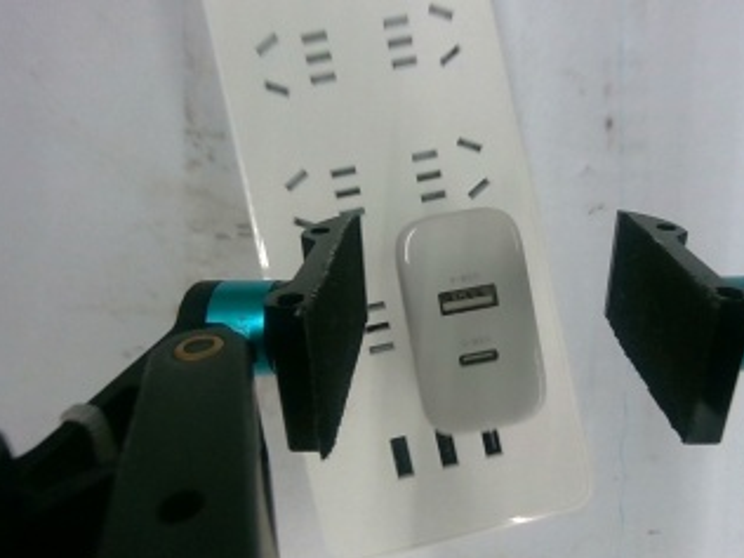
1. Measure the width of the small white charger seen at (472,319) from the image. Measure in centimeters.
The small white charger seen at (472,319): about 3.8 centimeters.
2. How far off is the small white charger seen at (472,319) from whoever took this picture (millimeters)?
I'd estimate 157 millimeters.
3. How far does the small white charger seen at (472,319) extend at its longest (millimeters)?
About 67 millimeters.
